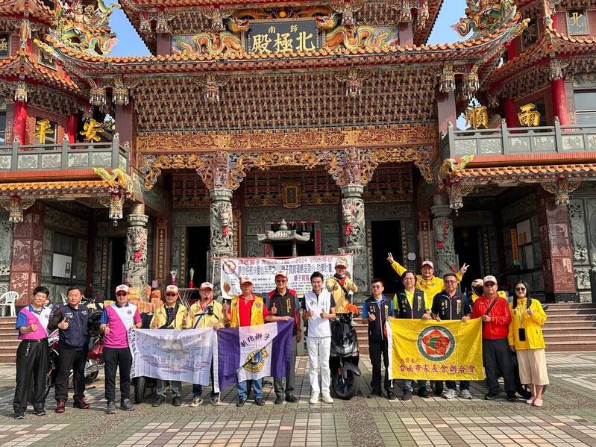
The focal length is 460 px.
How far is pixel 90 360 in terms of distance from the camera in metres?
7.82

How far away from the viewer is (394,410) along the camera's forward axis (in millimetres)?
5710

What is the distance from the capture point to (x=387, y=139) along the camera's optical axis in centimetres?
1352

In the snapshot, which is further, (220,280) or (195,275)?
(195,275)

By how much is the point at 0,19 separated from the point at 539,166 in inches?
687

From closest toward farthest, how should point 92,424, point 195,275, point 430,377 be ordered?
point 92,424, point 430,377, point 195,275

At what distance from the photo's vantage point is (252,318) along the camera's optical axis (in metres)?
6.54

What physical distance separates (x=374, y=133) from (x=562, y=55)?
6198 mm

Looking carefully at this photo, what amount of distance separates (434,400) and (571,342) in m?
6.27

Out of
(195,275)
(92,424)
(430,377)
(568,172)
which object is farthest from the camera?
(195,275)

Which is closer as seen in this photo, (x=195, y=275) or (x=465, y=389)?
(x=465, y=389)

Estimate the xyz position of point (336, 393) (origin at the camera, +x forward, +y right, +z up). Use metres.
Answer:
(6.44, 0.53, -2.38)

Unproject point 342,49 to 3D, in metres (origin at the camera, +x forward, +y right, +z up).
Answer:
(12.33, 1.18, 4.66)

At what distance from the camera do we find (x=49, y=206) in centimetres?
1419

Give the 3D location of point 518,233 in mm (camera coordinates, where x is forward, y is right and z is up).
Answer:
(14737, 7058, -335)

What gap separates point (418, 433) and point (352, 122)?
33.6 ft

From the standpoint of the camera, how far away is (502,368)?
6.29 meters

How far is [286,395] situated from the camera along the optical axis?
251 inches

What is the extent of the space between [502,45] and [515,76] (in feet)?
9.71

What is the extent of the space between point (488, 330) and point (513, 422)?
1.52 m

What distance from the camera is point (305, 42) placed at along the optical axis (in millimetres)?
14164

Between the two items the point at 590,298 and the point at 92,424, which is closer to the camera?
the point at 92,424

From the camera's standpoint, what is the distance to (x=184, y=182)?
16519 mm
